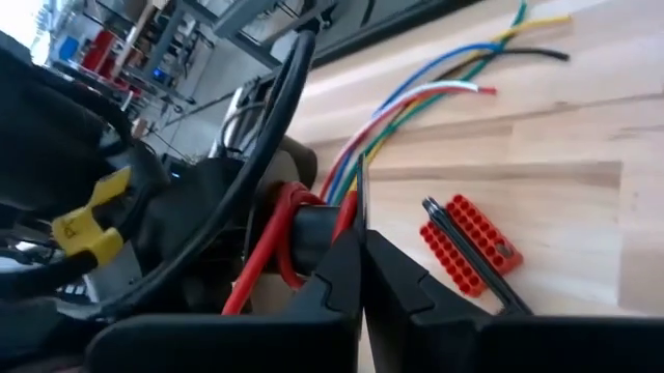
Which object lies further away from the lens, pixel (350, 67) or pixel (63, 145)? pixel (350, 67)
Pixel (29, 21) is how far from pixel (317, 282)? approx. 219.7 in
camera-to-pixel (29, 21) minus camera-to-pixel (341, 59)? approx. 134.9 in
